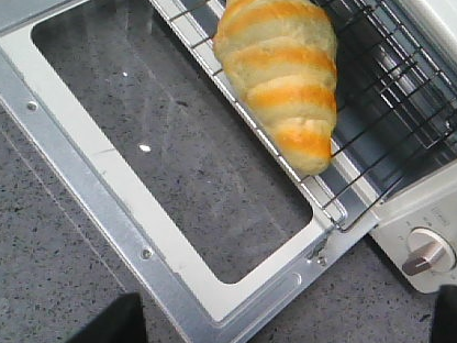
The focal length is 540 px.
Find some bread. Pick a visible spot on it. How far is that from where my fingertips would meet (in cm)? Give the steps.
Where the fingertips would meet: at (299, 328), depth ≈ 11.7 cm
Bread: at (276, 39), depth ≈ 33.1 cm
Ahead = object depth - fingertip depth = 33.1 - 11.7 = 21.4 cm
Right of the fingertips ≈ -1.3 cm
Down from the fingertips ≈ -11.9 cm
Straight-line distance = √(ahead² + right² + down²) = √(21.4² + (-1.3)² + (-11.9)²) = 24.5 cm
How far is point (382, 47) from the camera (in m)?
0.479
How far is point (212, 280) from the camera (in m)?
0.352
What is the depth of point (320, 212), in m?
0.395
